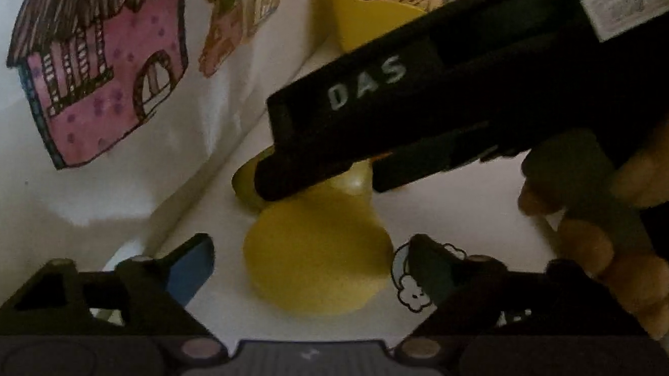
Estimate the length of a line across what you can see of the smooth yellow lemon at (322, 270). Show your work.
Actual size ~ 4.9 cm
Endpoints: (301, 192), (335, 314)
Size in pixels = sqrt((335 - 301)**2 + (314 - 192)**2) = 127 px
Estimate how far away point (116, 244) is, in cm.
12.7
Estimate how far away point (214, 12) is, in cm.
15.6
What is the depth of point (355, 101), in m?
0.091
